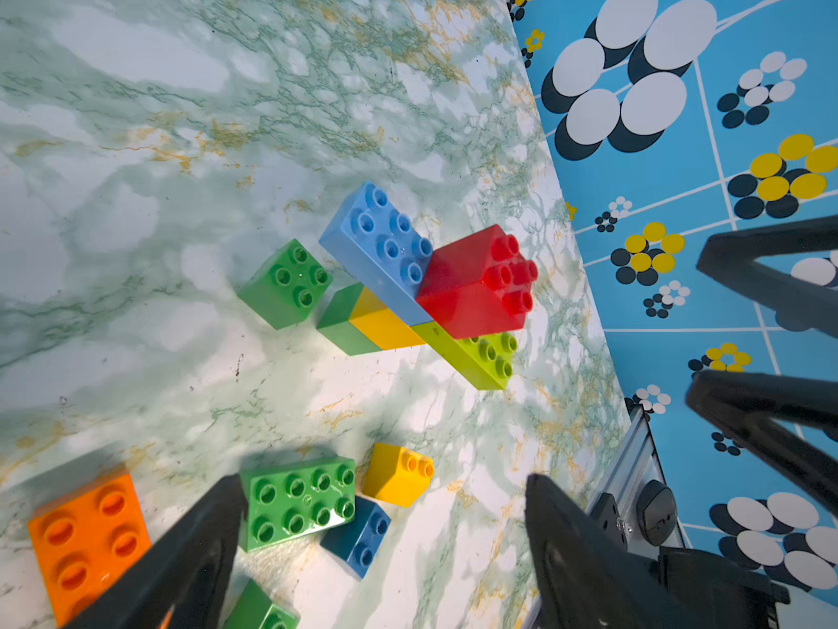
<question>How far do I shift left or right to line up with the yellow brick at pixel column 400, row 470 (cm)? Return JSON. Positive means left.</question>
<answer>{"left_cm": -1.6}</answer>
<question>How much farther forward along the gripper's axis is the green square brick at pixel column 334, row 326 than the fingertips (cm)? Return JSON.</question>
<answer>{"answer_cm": 12.9}</answer>
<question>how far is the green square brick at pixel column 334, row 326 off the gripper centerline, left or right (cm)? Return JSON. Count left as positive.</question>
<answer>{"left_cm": 2.6}</answer>
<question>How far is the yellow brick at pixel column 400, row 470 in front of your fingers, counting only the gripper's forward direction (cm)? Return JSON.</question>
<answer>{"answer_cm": 9.1}</answer>
